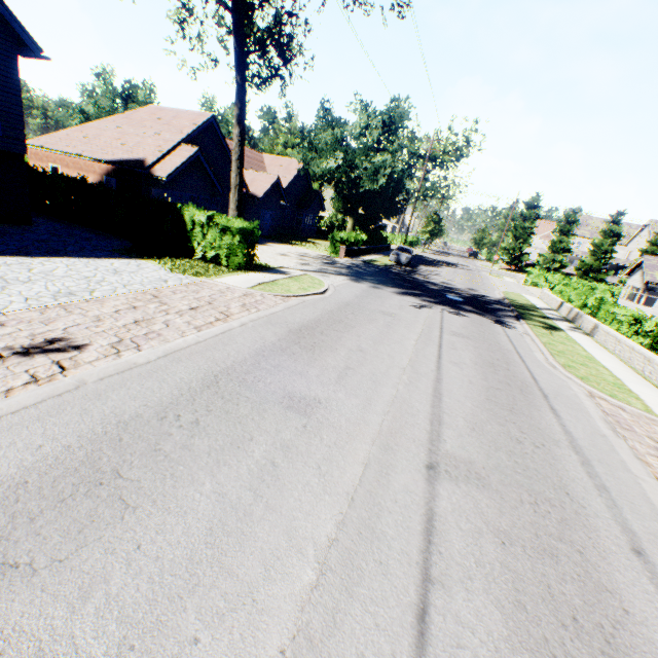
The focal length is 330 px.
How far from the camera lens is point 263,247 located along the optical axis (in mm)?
23672

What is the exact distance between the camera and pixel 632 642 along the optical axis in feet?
10.5

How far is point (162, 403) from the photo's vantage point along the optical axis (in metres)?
5.14

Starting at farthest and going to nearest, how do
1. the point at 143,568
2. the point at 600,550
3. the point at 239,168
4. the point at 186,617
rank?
the point at 239,168
the point at 600,550
the point at 143,568
the point at 186,617

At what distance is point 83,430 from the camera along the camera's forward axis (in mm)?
4312

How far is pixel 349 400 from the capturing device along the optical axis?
251 inches

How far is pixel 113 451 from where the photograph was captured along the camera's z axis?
409 centimetres

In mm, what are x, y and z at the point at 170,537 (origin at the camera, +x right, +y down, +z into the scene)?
(-1573, 2062, 3258)

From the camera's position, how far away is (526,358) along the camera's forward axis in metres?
11.3

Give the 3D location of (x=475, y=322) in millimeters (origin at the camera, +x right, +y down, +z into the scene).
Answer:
(6624, -302, 14875)

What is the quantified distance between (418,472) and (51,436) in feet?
16.1

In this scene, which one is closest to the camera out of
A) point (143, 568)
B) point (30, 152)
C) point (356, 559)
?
point (143, 568)

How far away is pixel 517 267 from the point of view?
176ft

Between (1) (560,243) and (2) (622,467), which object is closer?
(2) (622,467)

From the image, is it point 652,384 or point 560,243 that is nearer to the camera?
point 652,384

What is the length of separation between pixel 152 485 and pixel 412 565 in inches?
118

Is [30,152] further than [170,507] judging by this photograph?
Yes

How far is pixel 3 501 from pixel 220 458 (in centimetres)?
209

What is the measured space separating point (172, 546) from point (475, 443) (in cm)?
492

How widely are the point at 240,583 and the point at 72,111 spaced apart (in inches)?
4058

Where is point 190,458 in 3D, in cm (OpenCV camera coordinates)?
(-178, 166, 424)

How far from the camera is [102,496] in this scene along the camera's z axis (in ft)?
11.5

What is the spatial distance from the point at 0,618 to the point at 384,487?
12.4ft
